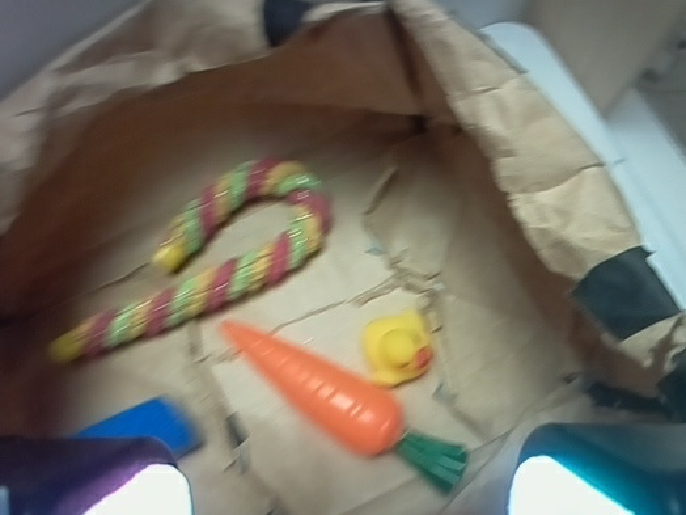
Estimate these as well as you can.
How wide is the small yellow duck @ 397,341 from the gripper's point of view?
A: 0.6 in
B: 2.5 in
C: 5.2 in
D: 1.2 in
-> D: 1.2 in
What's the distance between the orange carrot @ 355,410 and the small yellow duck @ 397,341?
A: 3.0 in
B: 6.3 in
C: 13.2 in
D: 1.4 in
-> D: 1.4 in
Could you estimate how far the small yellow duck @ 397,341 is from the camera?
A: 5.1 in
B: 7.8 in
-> B: 7.8 in
